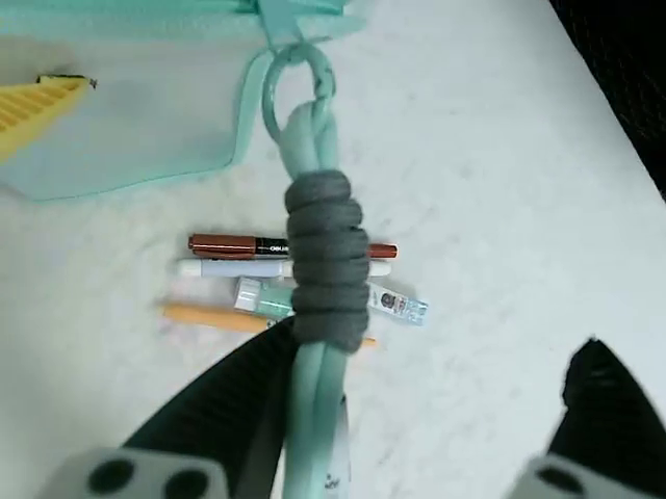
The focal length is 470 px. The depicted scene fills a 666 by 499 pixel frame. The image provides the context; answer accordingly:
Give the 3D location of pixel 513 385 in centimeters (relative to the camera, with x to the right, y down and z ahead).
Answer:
(13.6, 10.8, 37.6)

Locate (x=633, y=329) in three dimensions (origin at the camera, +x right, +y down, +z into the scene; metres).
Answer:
(0.259, 0.071, 0.421)

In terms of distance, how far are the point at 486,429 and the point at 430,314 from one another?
0.101 metres

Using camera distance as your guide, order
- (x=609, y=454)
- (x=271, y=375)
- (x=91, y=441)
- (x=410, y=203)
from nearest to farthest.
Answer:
1. (x=609, y=454)
2. (x=271, y=375)
3. (x=91, y=441)
4. (x=410, y=203)

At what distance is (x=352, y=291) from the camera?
0.114 meters

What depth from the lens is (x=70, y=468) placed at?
73 millimetres

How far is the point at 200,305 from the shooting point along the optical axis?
30.2cm

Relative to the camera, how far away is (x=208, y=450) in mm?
82

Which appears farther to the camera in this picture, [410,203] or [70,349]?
[410,203]

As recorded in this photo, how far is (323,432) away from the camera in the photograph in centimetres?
10.9

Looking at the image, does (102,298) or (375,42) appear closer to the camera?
(102,298)

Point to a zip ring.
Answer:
[297,72]

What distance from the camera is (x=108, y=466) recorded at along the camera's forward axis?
74 millimetres

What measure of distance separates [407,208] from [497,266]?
0.091m

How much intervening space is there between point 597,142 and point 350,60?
0.240 meters

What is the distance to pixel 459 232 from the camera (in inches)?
14.58

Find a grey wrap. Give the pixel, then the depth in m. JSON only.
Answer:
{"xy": [325, 259], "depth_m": 0.113}

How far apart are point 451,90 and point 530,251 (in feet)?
0.481

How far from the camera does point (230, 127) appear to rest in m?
0.320
